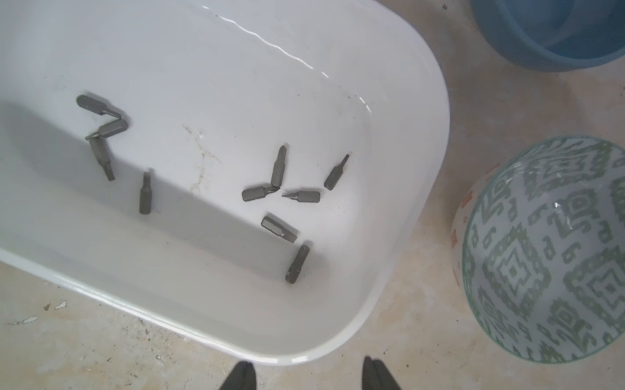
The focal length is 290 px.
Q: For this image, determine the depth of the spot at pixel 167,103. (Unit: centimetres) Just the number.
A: 18.4
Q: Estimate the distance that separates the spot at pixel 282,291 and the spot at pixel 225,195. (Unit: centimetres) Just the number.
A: 7.0
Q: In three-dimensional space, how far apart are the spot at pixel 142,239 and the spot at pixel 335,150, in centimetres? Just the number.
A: 13.2
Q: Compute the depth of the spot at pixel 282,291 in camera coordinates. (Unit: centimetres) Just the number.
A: 19.7
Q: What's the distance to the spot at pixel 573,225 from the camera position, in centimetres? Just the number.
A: 19.7
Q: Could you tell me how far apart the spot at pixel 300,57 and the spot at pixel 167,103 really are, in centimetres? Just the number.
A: 8.8
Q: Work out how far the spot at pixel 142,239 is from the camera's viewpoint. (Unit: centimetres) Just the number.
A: 18.1
